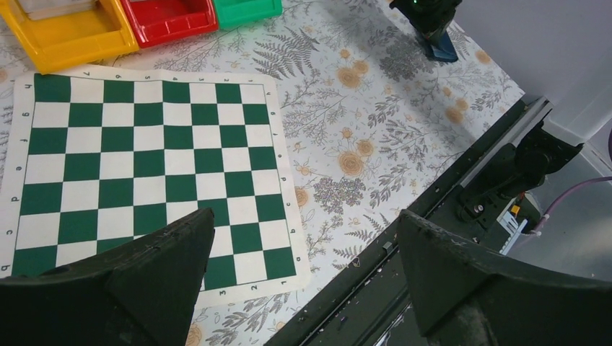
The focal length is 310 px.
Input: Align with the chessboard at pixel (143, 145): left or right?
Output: Left
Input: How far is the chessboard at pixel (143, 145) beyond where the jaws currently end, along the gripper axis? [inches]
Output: Around 8.1 inches
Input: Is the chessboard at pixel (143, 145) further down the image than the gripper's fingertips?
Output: No
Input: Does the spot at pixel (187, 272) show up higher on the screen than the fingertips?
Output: No
